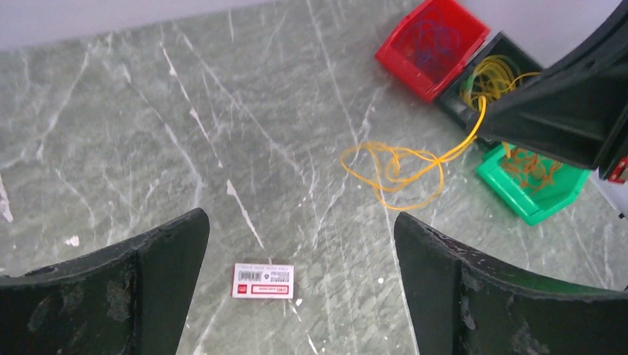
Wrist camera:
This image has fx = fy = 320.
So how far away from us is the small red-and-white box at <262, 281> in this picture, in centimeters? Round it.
About 37 centimeters
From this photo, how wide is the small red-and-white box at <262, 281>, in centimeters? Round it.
About 4 centimeters
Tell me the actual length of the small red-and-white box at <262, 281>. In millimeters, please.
About 69 millimeters
